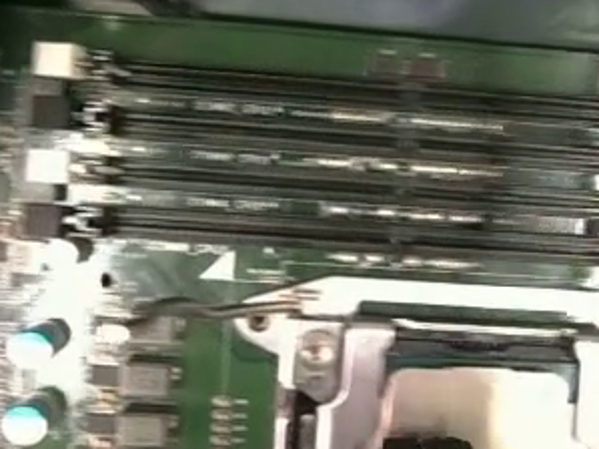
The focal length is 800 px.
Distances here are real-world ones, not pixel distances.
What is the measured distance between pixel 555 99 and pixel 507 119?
0.038ft

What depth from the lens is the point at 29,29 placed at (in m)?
0.169

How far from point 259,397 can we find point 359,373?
0.89 inches

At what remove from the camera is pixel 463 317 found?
0.560 feet

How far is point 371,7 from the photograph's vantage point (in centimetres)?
16.3

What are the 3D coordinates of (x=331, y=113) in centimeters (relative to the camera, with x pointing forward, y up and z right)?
(16.9, 2.4, 0.7)

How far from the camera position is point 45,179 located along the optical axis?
15.3cm

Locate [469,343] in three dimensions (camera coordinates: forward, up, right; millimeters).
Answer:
(169, -25, 36)

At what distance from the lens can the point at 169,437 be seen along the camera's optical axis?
0.170 m

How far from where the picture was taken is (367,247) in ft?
0.561

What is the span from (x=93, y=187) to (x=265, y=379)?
0.177 ft

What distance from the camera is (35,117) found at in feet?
0.503

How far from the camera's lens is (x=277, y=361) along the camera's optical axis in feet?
0.567

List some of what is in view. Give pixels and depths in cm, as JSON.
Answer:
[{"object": "cpu cover", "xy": [327, 381], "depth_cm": 16.8}]

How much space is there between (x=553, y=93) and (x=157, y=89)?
0.085 meters
